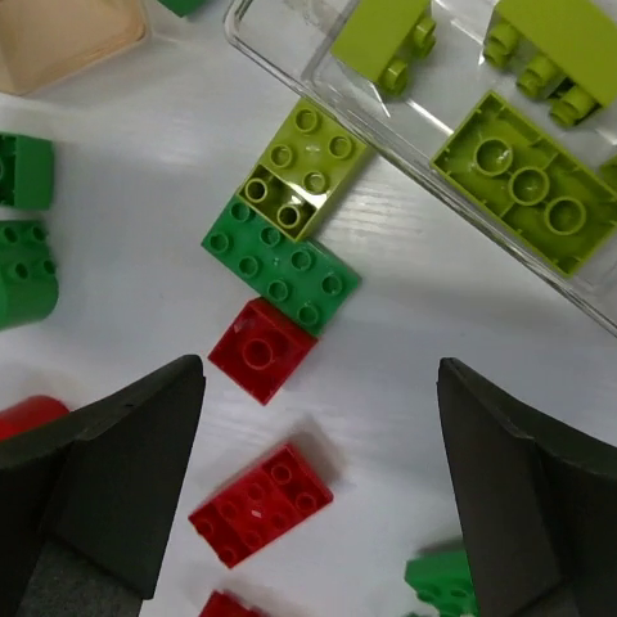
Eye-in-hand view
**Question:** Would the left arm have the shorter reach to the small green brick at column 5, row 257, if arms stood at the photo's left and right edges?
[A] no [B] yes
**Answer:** B

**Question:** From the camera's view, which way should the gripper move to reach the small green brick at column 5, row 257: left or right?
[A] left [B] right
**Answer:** A

